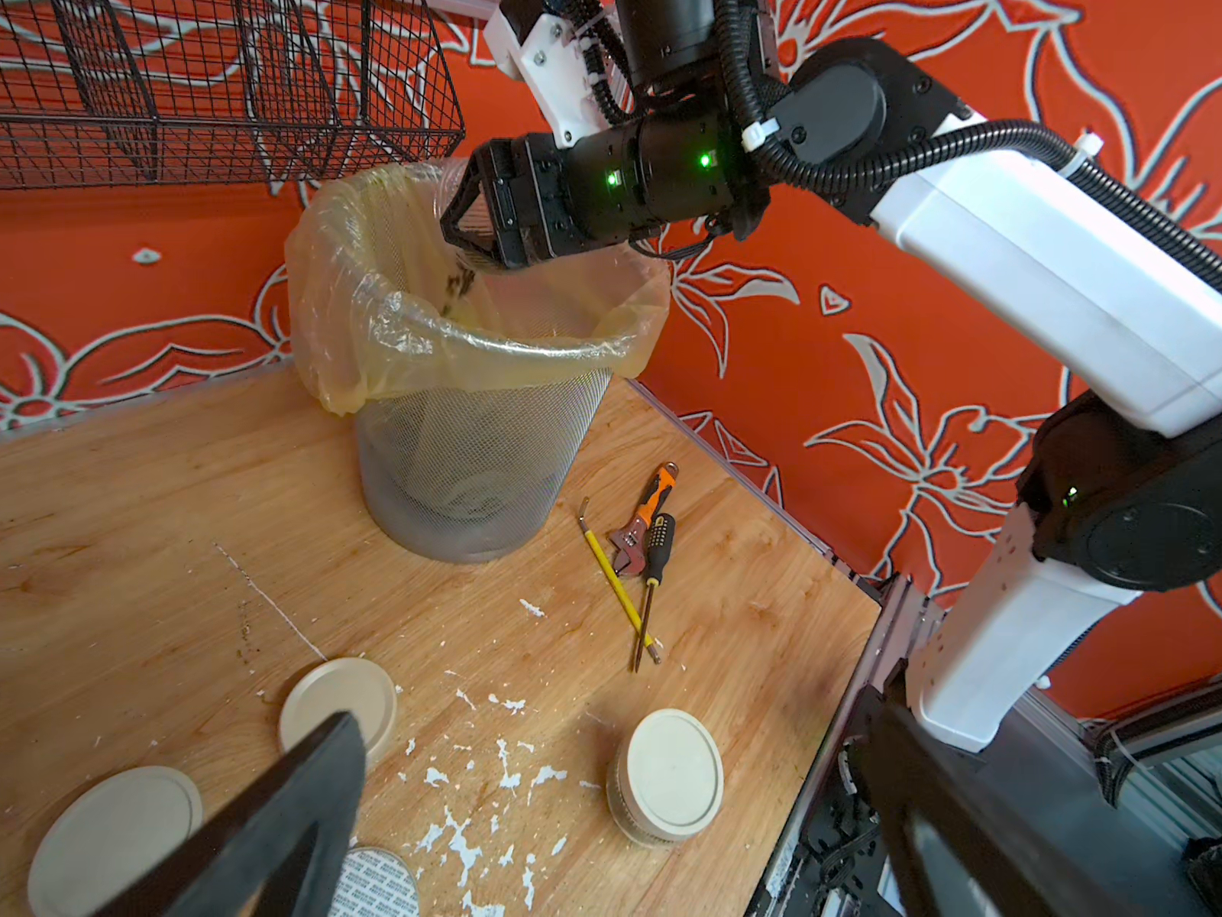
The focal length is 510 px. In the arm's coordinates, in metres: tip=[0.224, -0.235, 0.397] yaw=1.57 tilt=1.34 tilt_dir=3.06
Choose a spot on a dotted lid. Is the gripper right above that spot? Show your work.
Dotted lid: pixel (378, 881)
Spot straight below the gripper: below the image
Gap right in the image ≈ -0.044 m
Gap up in the image ≈ 0.043 m
Image right, in the arm's axes = (cos(yaw), sin(yaw)) = (cos(1.57), sin(1.57)) = (0.001, 1.000)
Image up, in the arm's axes = (-sin(yaw), cos(yaw)) = (-1.000, 0.001)
Move = gap right * image right + gap up * image up = -0.044 * (0.001, 1.000) + 0.043 * (-1.000, 0.001) = (-0.043, -0.044) m
Target = tip + move = (0.224, -0.235) + (-0.043, -0.044) = (0.181, -0.279) m
Length of the move = sqrt((-0.043)^2 + (-0.044)^2) = 0.062 m
Lined up (within 0.02 m)? 0.062 >= 0.02, so no
